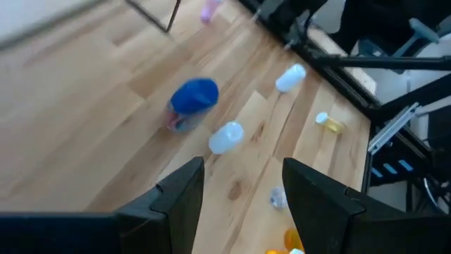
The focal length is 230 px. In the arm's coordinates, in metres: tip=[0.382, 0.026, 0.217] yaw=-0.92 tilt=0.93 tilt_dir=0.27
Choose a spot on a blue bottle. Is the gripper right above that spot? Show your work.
Blue bottle: pixel (194, 98)
Where the gripper would land: (156, 220)
Gap right in the image ≈ 0.009 m
Gap up in the image ≈ 0.131 m
Image right, in the arm's axes = (cos(yaw), sin(yaw)) = (cos(-0.92), sin(-0.92)) = (0.606, -0.796)
Image up, in the arm's axes = (-sin(yaw), cos(yaw)) = (0.796, 0.606)
Move = gap right × image right + gap up × image up = 0.009 × (0.606, -0.796) + 0.131 × (0.796, 0.606) = (0.110, 0.072) m
Goal = tip + move = (0.382, 0.026) + (0.110, 0.072) = (0.492, 0.098) m
Distance to move = √(0.110² + 0.072²) = 0.131 m
Lined up (within 0.02 m)? 0.131 ≥ 0.02, so no
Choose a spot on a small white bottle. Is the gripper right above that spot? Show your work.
Small white bottle: pixel (227, 137)
Where the gripper would land: (156, 220)
Gap right in the image ≈ 0.073 m
Gap up in the image ≈ 0.107 m
Image right, in the arm's axes = (cos(yaw), sin(yaw)) = (cos(-0.92), sin(-0.92)) = (0.606, -0.796)
Image up, in the arm's axes = (-sin(yaw), cos(yaw)) = (0.796, 0.606)
Move = gap right × image right + gap up × image up = 0.073 × (0.606, -0.796) + 0.107 × (0.796, 0.606) = (0.129, 0.007) m
Goal = tip + move = (0.382, 0.026) + (0.129, 0.007) = (0.511, 0.033) m
Distance to move = √(0.129² + 0.007²) = 0.129 m
Lined up (within 0.02 m)? 0.129 ≥ 0.02, so no
